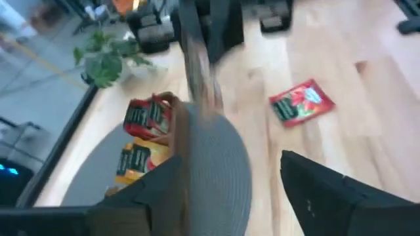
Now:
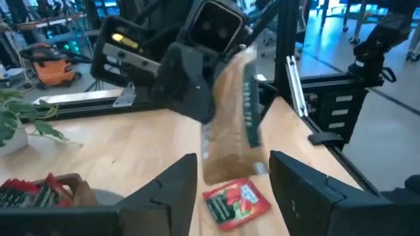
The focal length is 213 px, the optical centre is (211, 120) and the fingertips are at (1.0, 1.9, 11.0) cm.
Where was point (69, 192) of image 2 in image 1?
[168, 105]
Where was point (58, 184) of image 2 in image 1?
[160, 100]
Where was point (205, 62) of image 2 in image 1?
out of view
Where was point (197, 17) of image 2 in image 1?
out of view
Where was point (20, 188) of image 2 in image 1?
[139, 104]
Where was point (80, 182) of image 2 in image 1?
[173, 97]
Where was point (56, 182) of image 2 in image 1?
[158, 99]
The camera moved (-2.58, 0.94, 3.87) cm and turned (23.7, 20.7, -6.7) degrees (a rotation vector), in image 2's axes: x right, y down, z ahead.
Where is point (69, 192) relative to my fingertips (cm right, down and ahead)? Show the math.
Match in image 1: (168, 105)
Lens distortion: small
Without the rotation = (168, 105) rotated by (-23.7, -20.7, 6.7) degrees = (67, 190)
Shift in x = 67 - 69 = -2 px, too small to triangulate
Estimated depth ≈ 27.1 cm
Right of the camera ≈ -18.4 cm
Down from the camera ≈ 9.3 cm
From the fingertips = (right, down, depth) - fingertips = (-18.4, 9.3, 27.1) - (1.0, 1.9, 11.0) = (-19.4, 7.4, 16.1) cm
If I closed now, would that point be between the fingertips? no
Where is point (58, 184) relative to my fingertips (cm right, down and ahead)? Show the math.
Match in image 1: (160, 100)
Lens distortion: small
Without the rotation = (160, 100) rotated by (-23.7, -20.7, 6.7) degrees = (58, 183)
Shift in y = 183 - 184 = -1 px, too small to triangulate
Estimated depth ≈ 26.3 cm
Right of the camera ≈ -19.2 cm
Down from the camera ≈ 8.1 cm
From the fingertips = (right, down, depth) - fingertips = (-19.2, 8.1, 26.3) - (1.0, 1.9, 11.0) = (-20.2, 6.2, 15.3) cm
If I closed now, would that point be between the fingertips? no
